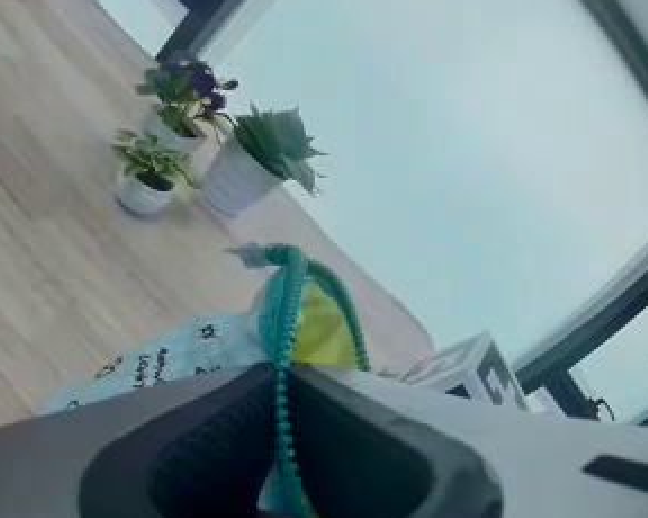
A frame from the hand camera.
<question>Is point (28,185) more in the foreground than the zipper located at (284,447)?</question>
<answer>No.</answer>
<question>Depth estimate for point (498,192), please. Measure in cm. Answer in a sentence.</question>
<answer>It's 101.0cm away.</answer>
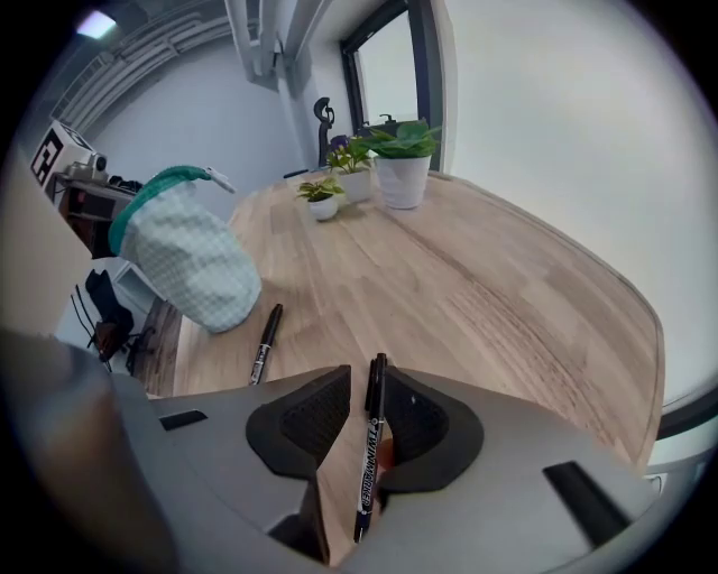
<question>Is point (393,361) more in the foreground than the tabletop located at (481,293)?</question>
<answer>Yes.</answer>
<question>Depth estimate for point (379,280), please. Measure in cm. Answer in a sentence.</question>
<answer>It's 19.2cm away.</answer>
